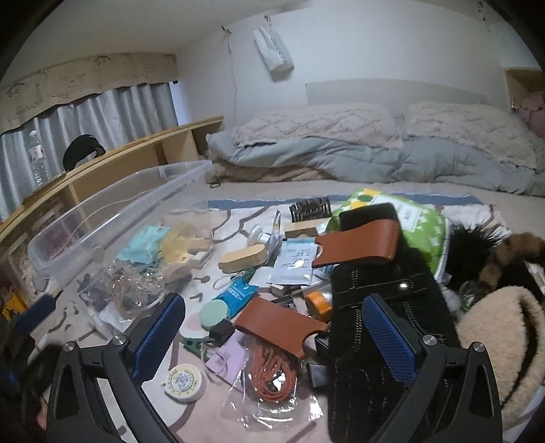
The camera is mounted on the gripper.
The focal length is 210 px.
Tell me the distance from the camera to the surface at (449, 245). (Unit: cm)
20.9
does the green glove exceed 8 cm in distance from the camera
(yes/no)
can't see any green glove
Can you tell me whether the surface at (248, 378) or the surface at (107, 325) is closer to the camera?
surface at (248, 378)
